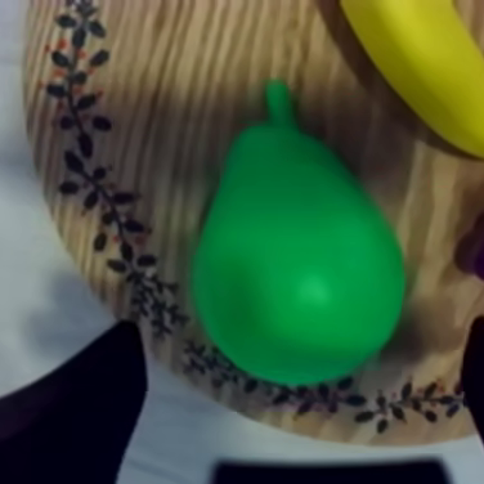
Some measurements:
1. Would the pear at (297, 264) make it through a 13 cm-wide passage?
yep
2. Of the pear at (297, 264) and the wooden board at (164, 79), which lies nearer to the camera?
the pear
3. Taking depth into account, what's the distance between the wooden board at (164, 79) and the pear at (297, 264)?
88 mm
